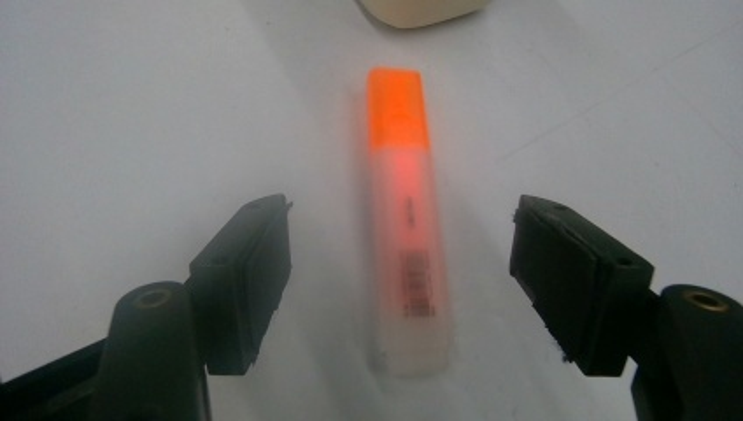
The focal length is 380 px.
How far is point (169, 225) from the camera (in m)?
0.14
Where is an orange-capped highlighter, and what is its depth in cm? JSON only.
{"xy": [414, 313], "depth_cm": 12.5}
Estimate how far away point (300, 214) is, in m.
0.15
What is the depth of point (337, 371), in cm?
12.9
